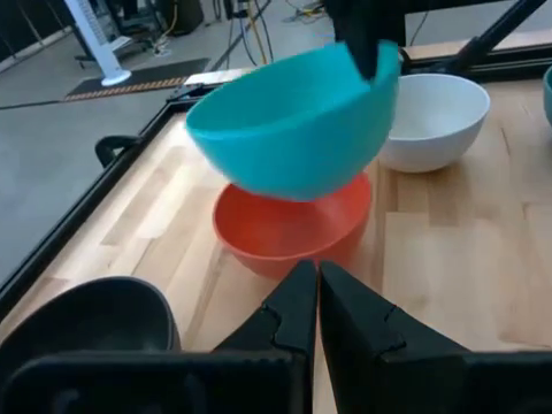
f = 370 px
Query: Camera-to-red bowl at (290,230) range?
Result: 40.1 centimeters.
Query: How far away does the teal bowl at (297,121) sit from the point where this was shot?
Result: 20.3 centimeters.
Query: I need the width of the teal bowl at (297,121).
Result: 12.4 centimeters.
